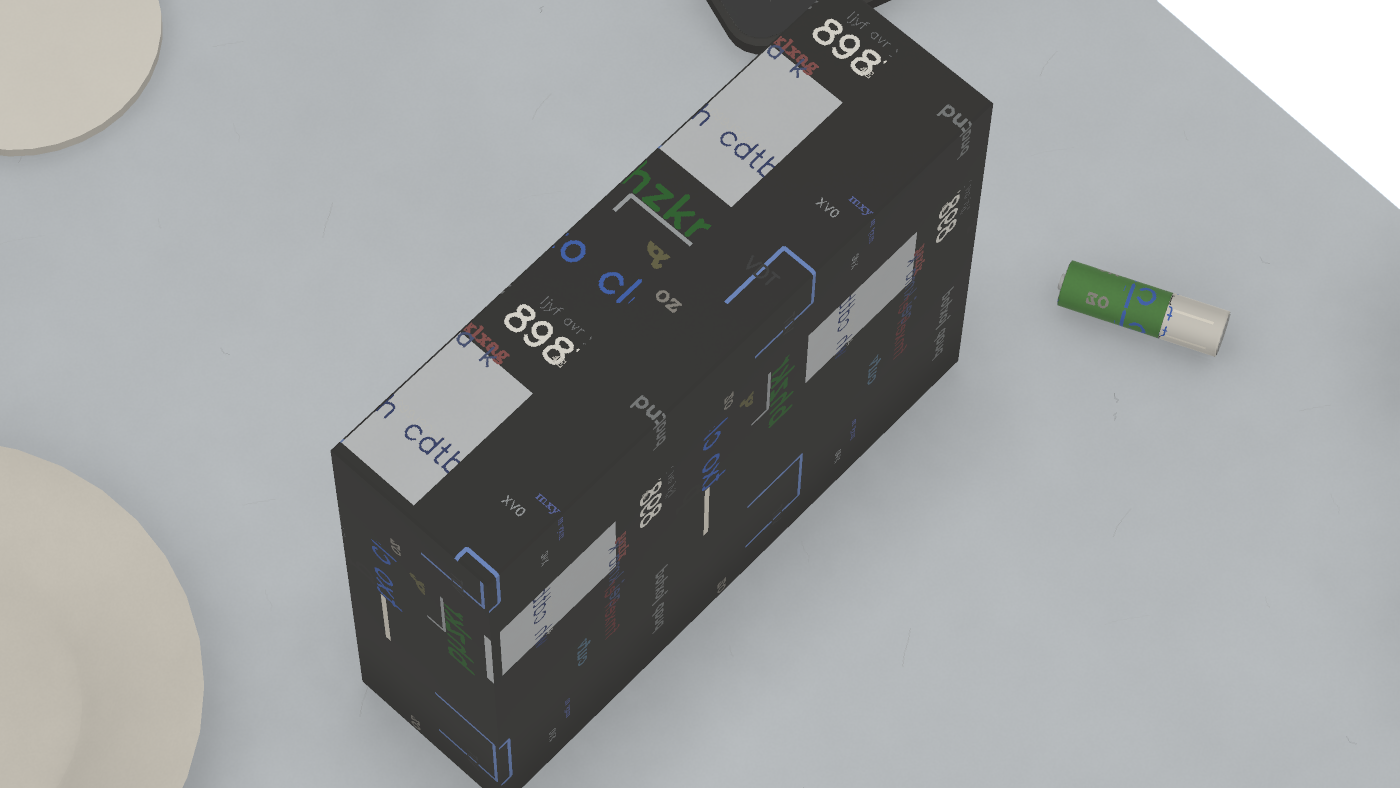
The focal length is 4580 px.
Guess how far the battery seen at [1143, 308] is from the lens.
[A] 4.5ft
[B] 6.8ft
[A] 4.5ft
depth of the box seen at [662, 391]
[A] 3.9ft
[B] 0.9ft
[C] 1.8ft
[A] 3.9ft
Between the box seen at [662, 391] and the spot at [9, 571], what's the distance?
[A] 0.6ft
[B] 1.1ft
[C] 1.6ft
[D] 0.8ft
[D] 0.8ft
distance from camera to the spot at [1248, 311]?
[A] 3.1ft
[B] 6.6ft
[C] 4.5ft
[C] 4.5ft
